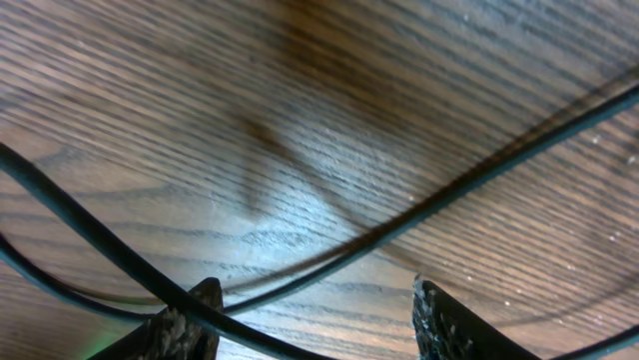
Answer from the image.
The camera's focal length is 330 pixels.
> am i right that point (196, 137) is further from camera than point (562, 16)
yes
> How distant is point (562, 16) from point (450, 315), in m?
0.076 m
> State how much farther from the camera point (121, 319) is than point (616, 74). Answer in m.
0.062 m
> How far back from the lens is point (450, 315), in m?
0.071 m
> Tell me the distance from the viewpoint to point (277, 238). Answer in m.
0.116 m
